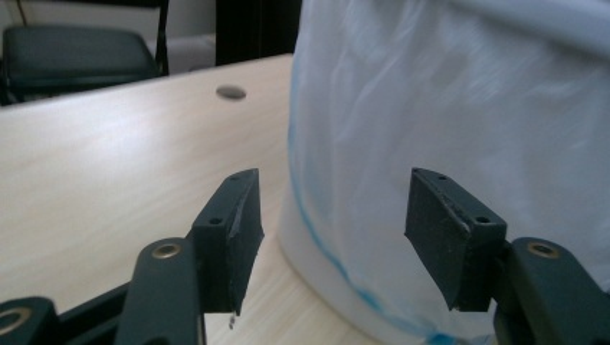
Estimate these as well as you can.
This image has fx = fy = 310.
How far do you reckon the spot at pixel (x=193, y=25) is from the rice cooker near (x=461, y=144)? Give it in cm. Answer in JSON. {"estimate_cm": 178.6}
Estimate depth: the spot at pixel (x=154, y=122). Give it in cm. Answer in JSON. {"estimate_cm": 41.2}
depth of the rice cooker near (x=461, y=144)
Give it in cm. Answer in JSON. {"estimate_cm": 14.8}
Estimate how far the spot at pixel (x=466, y=46) lies from the pale wooden bench near (x=108, y=166) in the physical scene. Give it in cm. Answer in JSON. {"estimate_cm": 35.4}
Depth to the pale wooden bench near (x=108, y=166), please. Give it in cm. Answer in JSON. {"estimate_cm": 33.9}
From where this photo was taken, how far away is the spot at pixel (x=62, y=240)? Give it in cm. Answer in JSON. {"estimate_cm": 26.4}
Can you tell if the spot at pixel (x=420, y=134) is more than 30 cm away from the camera? Answer in JSON. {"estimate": false}
How far from the spot at pixel (x=110, y=170) is the spot at pixel (x=174, y=134)? Give it in cm. Answer in JSON. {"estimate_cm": 9.4}
